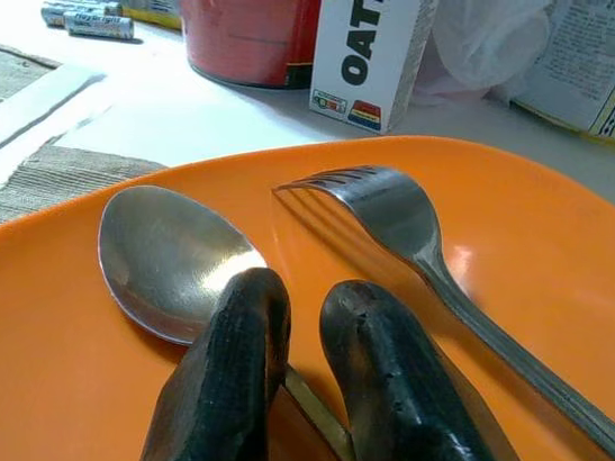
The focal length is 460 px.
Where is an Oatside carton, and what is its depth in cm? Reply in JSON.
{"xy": [370, 39], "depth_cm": 20.1}
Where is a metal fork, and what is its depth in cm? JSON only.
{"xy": [390, 205], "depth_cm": 13.8}
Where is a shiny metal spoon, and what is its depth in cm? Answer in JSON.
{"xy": [170, 253], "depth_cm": 12.9}
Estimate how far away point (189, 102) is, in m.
0.235
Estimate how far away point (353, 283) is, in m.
0.097
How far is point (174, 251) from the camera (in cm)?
13.0
